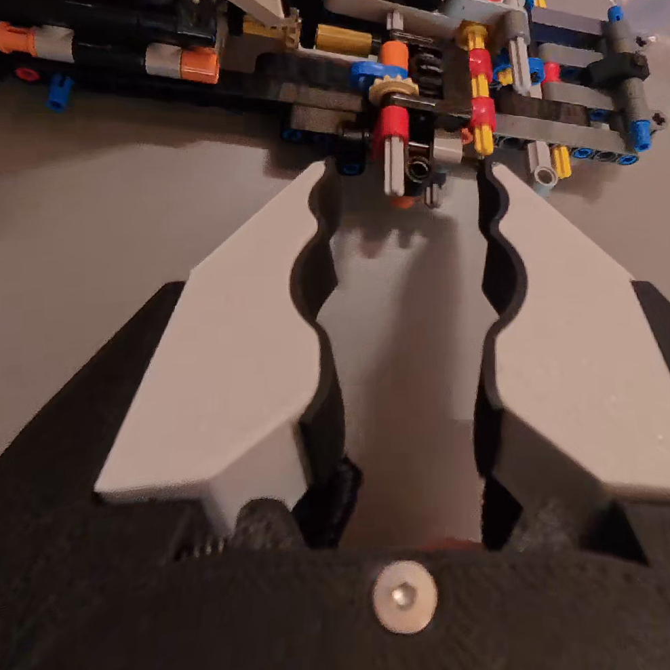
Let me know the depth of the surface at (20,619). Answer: 63 mm
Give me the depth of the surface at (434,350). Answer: 156 mm
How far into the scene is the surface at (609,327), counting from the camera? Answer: 80 mm
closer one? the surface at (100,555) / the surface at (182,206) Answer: the surface at (100,555)
